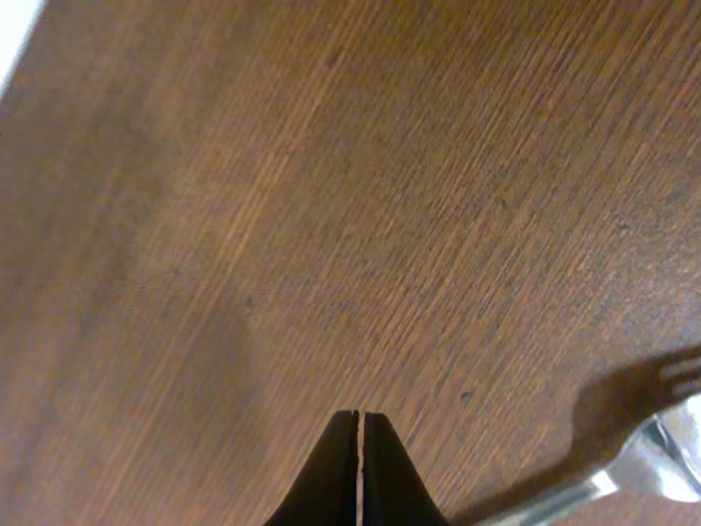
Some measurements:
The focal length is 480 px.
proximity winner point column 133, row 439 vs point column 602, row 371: point column 602, row 371
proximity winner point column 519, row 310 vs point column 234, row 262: point column 519, row 310
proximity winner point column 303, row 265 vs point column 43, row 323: point column 303, row 265
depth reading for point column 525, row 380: 0.157 m
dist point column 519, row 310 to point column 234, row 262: 0.106 m
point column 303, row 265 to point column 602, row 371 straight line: 0.108 m
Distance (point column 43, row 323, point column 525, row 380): 0.200 m
